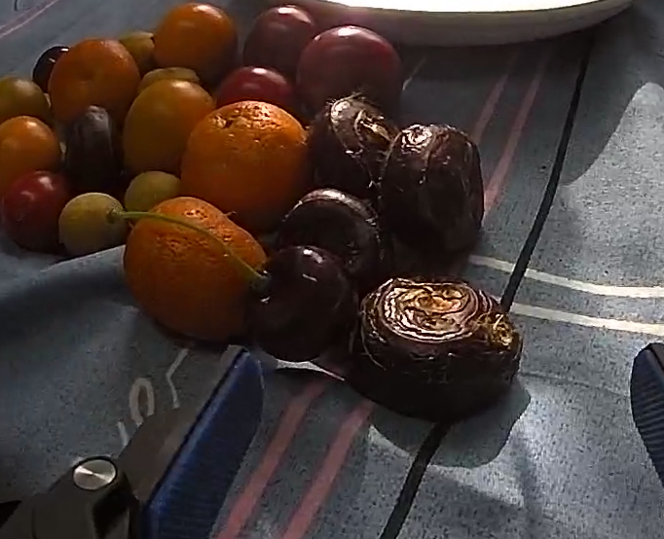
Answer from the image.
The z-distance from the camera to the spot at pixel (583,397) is 0.15 m.
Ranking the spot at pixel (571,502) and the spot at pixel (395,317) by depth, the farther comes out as the spot at pixel (395,317).
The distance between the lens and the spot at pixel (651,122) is 0.20 m.
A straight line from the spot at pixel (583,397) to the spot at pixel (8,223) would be 0.20 m long.
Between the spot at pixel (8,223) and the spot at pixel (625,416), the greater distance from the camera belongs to the spot at pixel (8,223).
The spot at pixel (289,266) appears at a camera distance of 0.15 m.
